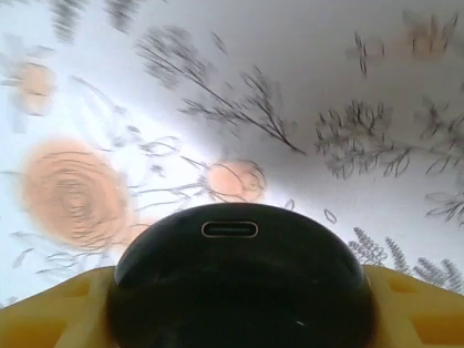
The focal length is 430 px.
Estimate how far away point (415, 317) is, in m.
0.07
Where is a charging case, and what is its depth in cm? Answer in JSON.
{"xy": [235, 296], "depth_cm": 6.8}
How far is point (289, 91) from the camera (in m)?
0.13
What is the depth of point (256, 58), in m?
0.13
